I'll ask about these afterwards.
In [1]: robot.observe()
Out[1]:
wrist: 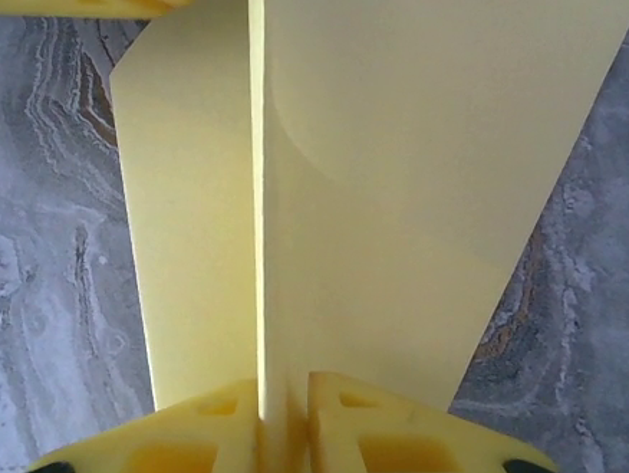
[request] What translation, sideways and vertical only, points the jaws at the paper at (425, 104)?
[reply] right 3.0 cm, then up 3.6 cm
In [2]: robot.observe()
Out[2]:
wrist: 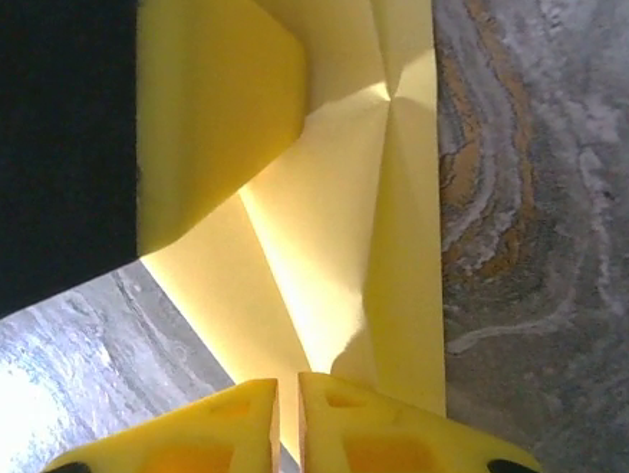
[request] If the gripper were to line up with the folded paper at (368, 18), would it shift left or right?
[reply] right
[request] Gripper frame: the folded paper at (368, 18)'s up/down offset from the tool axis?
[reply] up 5.9 cm
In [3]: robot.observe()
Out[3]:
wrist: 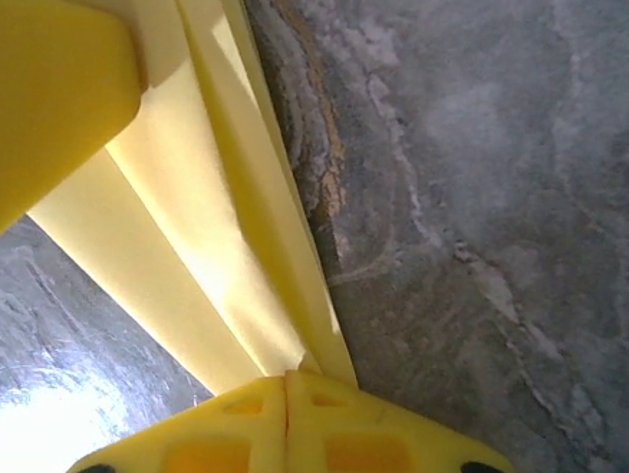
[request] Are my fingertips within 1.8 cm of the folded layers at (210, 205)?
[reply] no
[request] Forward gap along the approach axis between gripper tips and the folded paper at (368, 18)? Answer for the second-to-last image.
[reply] 1.8 cm
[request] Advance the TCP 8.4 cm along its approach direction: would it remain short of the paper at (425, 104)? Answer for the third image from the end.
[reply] no
